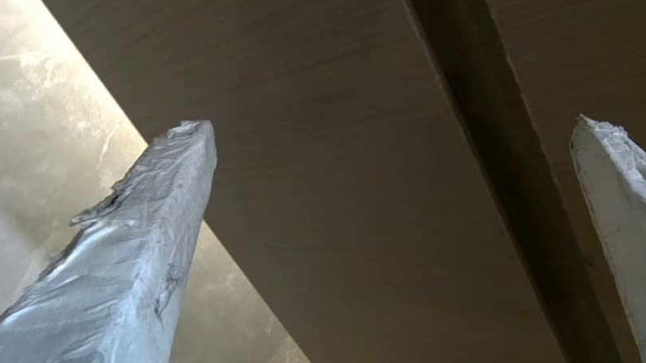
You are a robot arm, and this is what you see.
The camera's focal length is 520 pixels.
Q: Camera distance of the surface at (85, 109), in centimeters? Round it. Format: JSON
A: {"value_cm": 54}
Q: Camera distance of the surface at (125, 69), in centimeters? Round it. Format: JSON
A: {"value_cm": 32}
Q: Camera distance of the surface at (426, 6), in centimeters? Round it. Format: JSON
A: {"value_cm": 19}
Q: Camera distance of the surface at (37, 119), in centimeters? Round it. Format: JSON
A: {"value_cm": 51}
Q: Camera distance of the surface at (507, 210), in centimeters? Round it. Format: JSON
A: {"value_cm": 23}
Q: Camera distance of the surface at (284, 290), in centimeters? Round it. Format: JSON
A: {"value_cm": 40}
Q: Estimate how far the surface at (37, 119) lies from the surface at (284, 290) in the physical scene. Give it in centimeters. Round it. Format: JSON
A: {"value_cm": 31}
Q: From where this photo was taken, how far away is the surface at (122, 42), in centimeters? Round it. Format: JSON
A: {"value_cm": 30}
